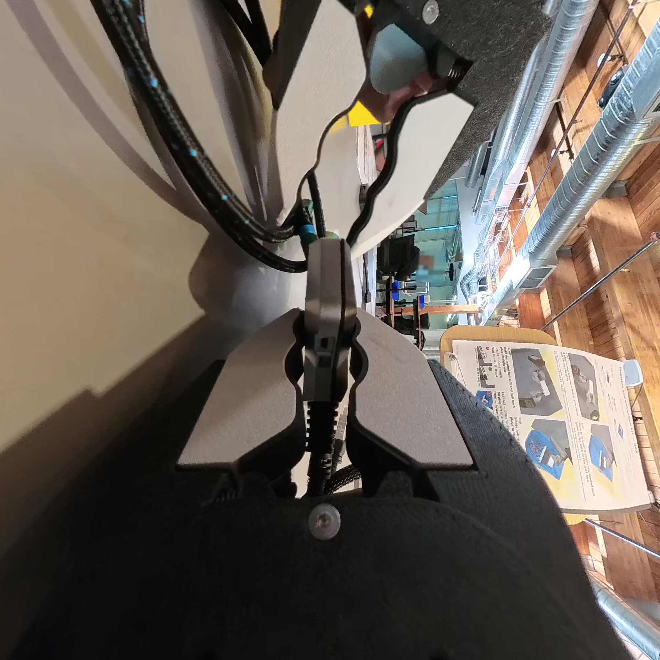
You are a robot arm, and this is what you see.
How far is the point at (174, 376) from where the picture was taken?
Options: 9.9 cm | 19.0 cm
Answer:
9.9 cm
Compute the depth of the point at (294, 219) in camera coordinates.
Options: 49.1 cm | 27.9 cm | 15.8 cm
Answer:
15.8 cm
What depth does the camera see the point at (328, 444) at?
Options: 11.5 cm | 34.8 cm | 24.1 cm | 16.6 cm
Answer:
11.5 cm
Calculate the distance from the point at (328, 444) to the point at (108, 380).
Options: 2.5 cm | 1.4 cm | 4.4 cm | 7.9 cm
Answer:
7.9 cm
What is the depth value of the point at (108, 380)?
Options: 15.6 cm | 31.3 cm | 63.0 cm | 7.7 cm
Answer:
7.7 cm
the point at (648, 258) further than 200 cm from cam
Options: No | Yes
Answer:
Yes
